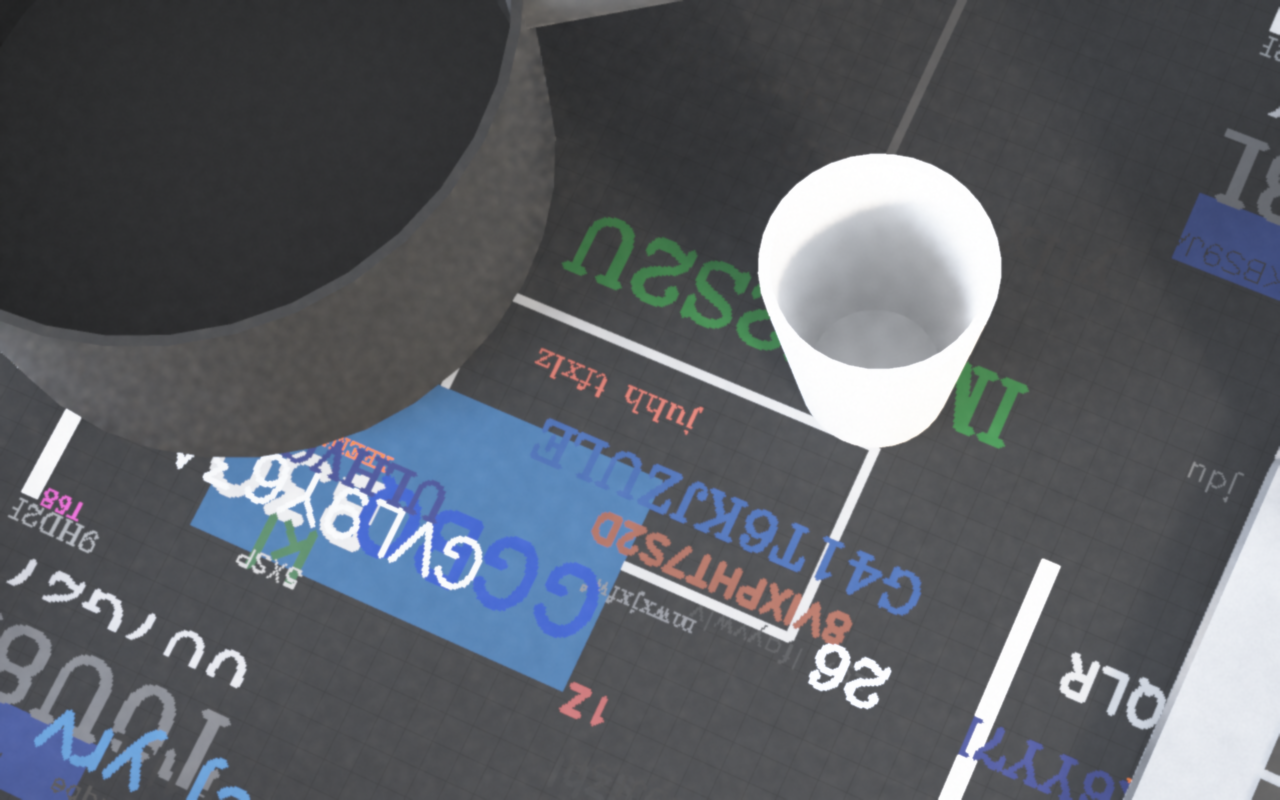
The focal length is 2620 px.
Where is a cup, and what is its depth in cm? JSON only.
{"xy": [878, 292], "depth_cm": 78.9}
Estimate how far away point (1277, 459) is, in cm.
77.0
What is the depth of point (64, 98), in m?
0.842
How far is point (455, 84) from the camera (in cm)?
83.3
